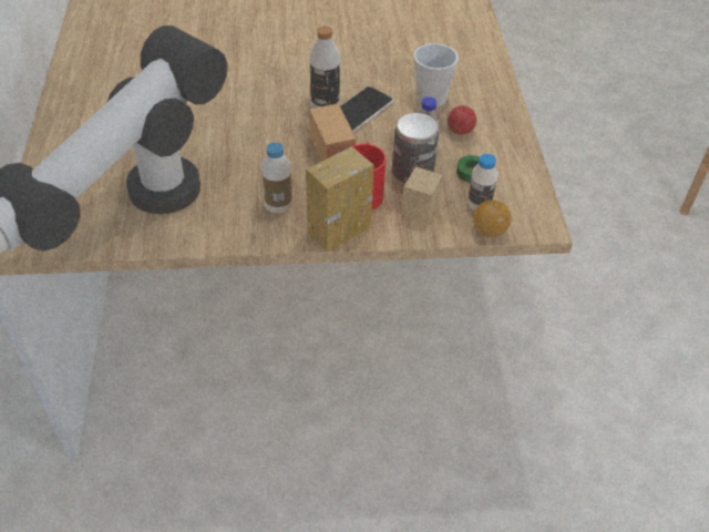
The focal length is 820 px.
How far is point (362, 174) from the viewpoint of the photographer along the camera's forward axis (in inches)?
55.02

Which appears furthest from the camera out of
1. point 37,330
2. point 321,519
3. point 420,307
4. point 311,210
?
point 420,307

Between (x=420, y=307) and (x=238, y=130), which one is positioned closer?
(x=238, y=130)

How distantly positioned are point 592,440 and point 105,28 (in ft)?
5.025

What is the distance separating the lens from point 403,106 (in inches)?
69.32

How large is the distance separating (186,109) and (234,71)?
1.458 feet

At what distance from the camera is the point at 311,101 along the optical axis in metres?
1.741

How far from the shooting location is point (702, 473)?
193.8 cm

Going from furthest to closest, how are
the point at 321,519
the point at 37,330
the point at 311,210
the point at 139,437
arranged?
1. the point at 139,437
2. the point at 321,519
3. the point at 37,330
4. the point at 311,210

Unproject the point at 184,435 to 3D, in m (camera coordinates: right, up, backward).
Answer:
(-0.412, -0.409, -1.978)

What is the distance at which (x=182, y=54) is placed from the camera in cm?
138.7

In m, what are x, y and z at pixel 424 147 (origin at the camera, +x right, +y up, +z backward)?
(0.131, 0.220, -1.525)

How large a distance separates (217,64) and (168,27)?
11.1cm

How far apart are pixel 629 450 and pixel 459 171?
0.864m

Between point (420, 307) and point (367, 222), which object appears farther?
point (420, 307)

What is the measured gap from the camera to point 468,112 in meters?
1.664

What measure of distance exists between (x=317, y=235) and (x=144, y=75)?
0.404 meters

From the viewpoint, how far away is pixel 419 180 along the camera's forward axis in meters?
1.495

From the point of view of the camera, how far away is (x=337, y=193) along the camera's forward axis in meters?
1.384

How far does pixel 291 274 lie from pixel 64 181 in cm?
106.6

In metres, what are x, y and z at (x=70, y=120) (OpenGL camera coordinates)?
(-0.594, 0.304, -1.707)

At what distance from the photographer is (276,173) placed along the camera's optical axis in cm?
146.6

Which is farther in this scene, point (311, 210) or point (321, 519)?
point (321, 519)
